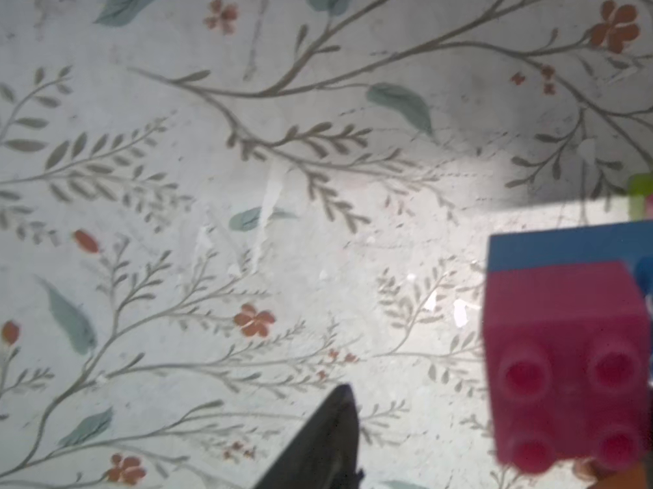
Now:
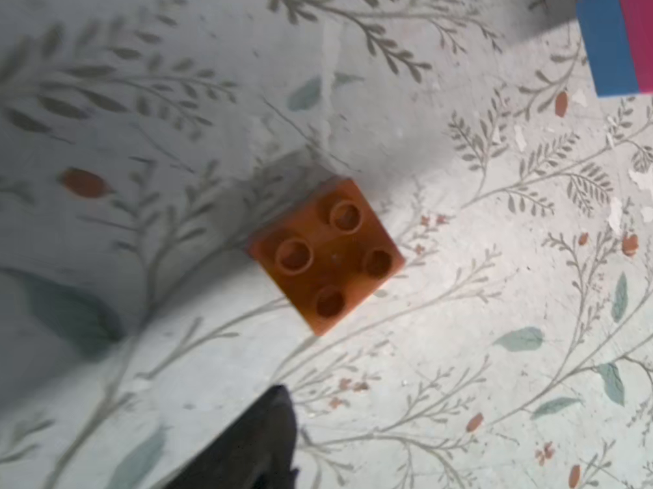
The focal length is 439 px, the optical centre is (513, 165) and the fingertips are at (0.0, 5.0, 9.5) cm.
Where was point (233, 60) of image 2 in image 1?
[192, 180]
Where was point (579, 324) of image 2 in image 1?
out of view
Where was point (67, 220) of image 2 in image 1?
[75, 262]
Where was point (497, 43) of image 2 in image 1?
[454, 215]
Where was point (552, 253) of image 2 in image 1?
[471, 435]
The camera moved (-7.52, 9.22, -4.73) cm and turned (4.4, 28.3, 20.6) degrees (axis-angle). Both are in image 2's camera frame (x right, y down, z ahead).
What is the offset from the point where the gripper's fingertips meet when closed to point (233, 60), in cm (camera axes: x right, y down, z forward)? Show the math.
Match in image 1: (192, 180)
Lens distortion: small
Without the rotation = (192, 180) rotated by (-4.4, -28.3, -20.6) degrees = (-344, 515)
Disparity in x = -344 − 233 = -577 px
Pixels from centre = -344 − 513 = -857 px
Depth = (focal length × move right − pixels from centre × move ahead) ÷ disparity = (439 × (-7.52) − (-857) × (-4.73)) ÷ (-577) = (-3301.28 − 4053.61) ÷ (-577) = -7354.89 ÷ (-577) = 12.7 cm
Right of the camera ≈ -8.1 cm
Down from the camera ≈ -2.8 cm
From the fingertips = (right, down, depth) − fingertips = (-8.1, -2.8, 12.7) − (0.0, 5.0, 9.5) = (-8.1, -7.8, 3.2) cm
Between the fingers? no
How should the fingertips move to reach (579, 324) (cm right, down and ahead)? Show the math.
Match in image 1: out of view, so can't triangulate
Depth by eye ≈ 20.9 cm
Right of the camera ≈ 3.1 cm
Down from the camera ≈ 7.1 cm
From the fingertips = (right, down, depth) − fingertips = (3.1, 7.1, 20.9) − (0.0, 5.0, 9.5) = (3.1, 2.1, 11.4) cm
Between the fingers? no
